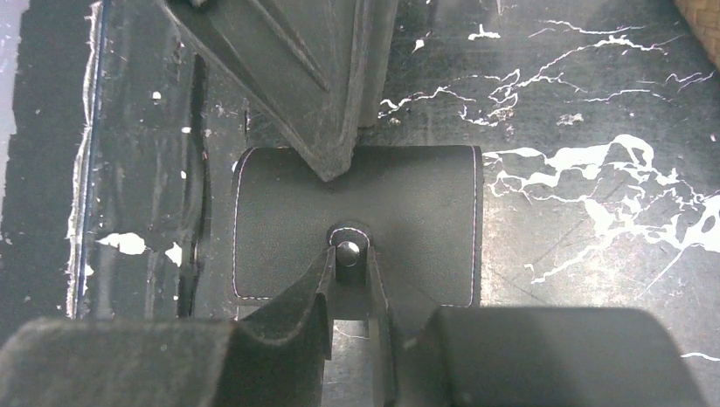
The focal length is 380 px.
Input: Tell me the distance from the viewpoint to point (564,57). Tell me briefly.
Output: It's about 20.0 cm away.
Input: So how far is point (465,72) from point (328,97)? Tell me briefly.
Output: 10.9 cm
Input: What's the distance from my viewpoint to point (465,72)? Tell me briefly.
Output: It's 20.6 cm away.
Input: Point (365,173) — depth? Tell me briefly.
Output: Roughly 15.7 cm.
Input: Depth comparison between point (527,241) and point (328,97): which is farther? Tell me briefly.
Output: Point (527,241), I'd say.
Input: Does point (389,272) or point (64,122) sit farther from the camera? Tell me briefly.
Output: It would be point (64,122).
